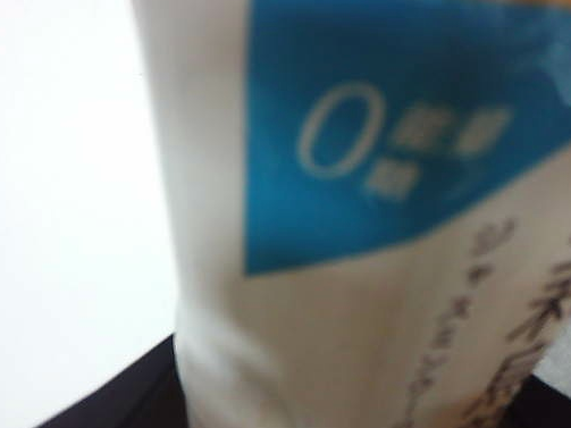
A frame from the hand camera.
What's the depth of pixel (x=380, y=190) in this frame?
0.176 m
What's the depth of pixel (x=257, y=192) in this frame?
0.224 m
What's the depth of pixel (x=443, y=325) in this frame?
0.086 m
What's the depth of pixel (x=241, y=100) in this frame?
0.204 m
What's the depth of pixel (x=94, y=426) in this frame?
0.080 m
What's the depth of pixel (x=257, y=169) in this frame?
0.218 m
